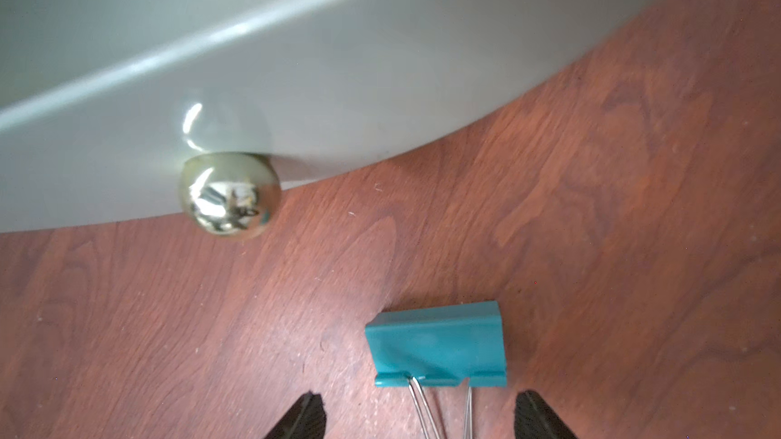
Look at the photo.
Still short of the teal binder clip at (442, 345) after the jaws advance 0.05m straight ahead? no
